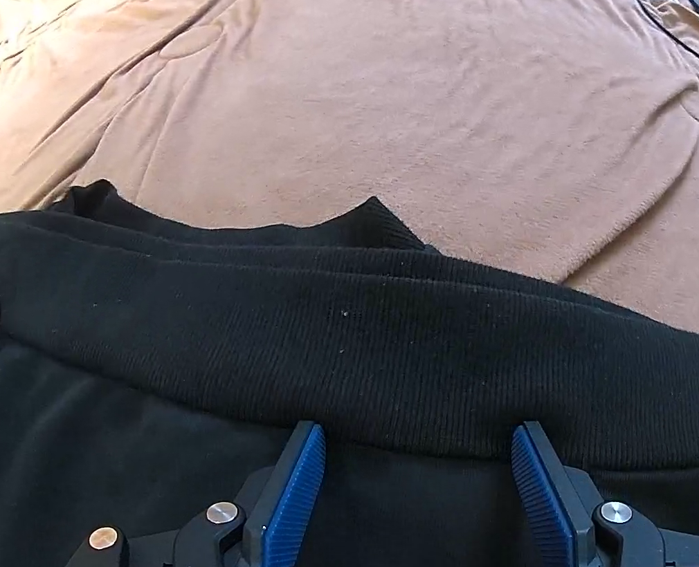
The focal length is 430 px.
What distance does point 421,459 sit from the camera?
0.117m

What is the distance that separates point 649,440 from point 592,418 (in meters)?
0.021

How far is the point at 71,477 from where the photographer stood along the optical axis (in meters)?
0.122

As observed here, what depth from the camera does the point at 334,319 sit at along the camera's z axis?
13.5 cm

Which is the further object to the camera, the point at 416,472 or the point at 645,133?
the point at 645,133

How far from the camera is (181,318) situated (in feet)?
0.480

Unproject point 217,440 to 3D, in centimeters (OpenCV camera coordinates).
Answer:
(-4.2, 4.7, 12.6)

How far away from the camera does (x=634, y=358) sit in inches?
4.48

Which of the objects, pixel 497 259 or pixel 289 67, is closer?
pixel 497 259

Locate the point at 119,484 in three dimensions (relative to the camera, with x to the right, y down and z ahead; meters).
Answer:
(-0.080, 0.063, 0.121)

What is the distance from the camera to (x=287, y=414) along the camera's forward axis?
0.410 ft

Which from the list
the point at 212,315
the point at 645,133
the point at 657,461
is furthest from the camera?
the point at 645,133

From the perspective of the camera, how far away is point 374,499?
0.371 ft

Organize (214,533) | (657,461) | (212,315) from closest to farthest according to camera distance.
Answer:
(214,533) < (657,461) < (212,315)

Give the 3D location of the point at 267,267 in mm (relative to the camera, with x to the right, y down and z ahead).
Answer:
(-29, -6, 151)

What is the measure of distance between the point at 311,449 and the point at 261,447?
0.024 metres

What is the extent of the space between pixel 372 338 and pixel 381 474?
0.040 meters

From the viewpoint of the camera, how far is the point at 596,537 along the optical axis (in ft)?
0.200

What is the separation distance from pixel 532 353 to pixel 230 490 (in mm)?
99

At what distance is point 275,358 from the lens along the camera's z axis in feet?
0.432

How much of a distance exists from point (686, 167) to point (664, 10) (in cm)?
22.9

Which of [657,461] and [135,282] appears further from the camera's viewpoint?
[135,282]

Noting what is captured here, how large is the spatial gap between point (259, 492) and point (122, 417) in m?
0.077
